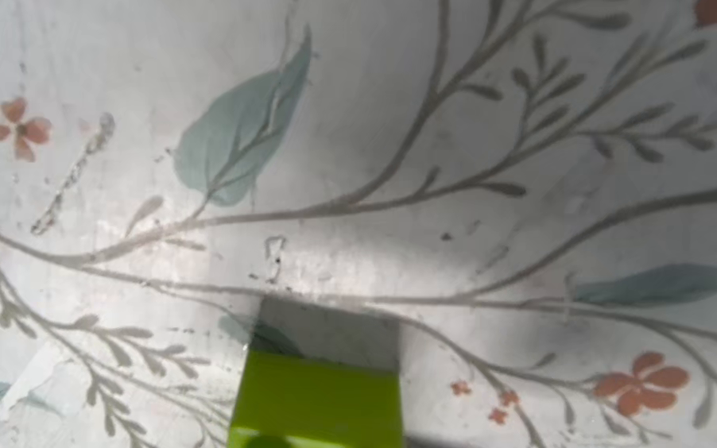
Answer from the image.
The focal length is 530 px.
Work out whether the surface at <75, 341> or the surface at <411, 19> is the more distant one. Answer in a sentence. Of the surface at <75, 341> and the surface at <411, 19>, the more remote from the camera is the surface at <75, 341>.
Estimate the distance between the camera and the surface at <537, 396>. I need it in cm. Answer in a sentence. Measured from the camera, the surface at <537, 396> is 11.4 cm away.
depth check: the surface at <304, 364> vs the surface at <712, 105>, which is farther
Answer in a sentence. Seen from the camera, of the surface at <304, 364> and the surface at <712, 105> the further one is the surface at <304, 364>.
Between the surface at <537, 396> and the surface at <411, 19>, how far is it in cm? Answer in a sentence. The distance separating the surface at <411, 19> and the surface at <537, 396> is roughly 7.6 cm.
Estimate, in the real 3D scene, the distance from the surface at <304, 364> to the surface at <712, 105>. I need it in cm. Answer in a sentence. The actual distance between the surface at <304, 364> and the surface at <712, 105> is close to 8.1 cm.
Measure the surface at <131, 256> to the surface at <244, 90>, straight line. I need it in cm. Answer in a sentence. Between the surface at <131, 256> and the surface at <244, 90>, the distance is 3.9 cm.
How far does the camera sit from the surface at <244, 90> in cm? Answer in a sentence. The estimated depth of the surface at <244, 90> from the camera is 8.5 cm.
